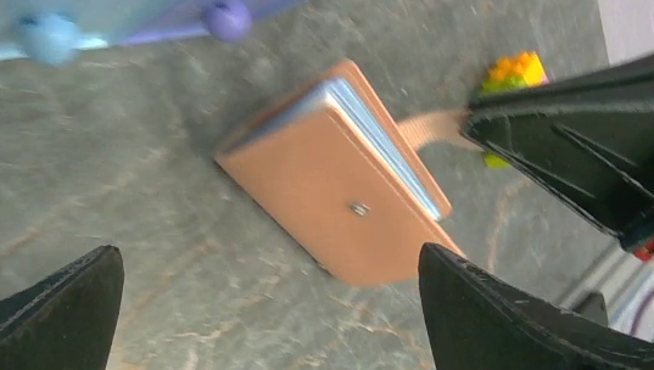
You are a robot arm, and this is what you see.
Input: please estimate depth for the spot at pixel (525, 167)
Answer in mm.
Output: 236 mm
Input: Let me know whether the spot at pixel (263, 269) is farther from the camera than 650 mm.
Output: no
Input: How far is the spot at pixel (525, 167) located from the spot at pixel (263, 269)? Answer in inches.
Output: 5.2 in
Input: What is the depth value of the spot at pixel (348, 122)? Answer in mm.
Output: 204 mm
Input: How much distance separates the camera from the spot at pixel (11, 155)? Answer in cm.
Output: 18.6 cm
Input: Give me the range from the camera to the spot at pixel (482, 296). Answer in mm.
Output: 107 mm
